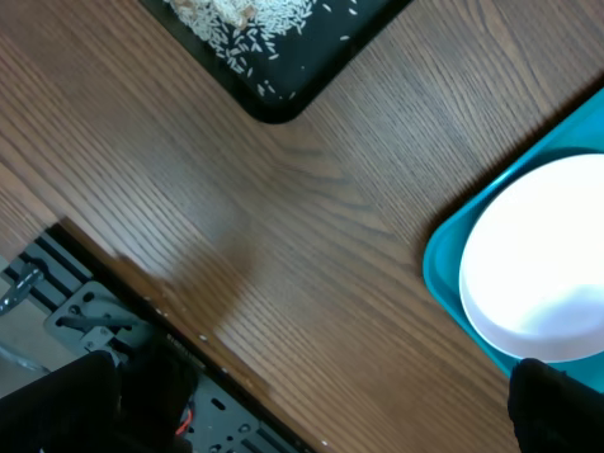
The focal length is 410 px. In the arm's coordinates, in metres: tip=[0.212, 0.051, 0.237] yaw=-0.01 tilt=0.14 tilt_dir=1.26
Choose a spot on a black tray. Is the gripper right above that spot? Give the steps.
Black tray: pixel (316, 55)
Where the gripper would land: (302, 174)
Offset right in the image ≈ 0.010 m
Offset up in the image ≈ 0.089 m
Image right, in the arm's axes = (cos(yaw), sin(yaw)) = (cos(-0.01), sin(-0.01)) = (1.000, -0.010)
Image up, in the arm's axes = (-sin(yaw), cos(yaw)) = (0.010, 1.000)
Move = offset right × image right + offset up × image up = 0.010 × (1.000, -0.010) + 0.089 × (0.010, 1.000) = (0.011, 0.089) m
New position = tip + move = (0.212, 0.051) + (0.011, 0.089) = (0.223, 0.140) m
Distance to move = √(0.011² + 0.089²) = 0.090 m
Lined up (within 0.02 m)? 0.090 ≥ 0.02, so no
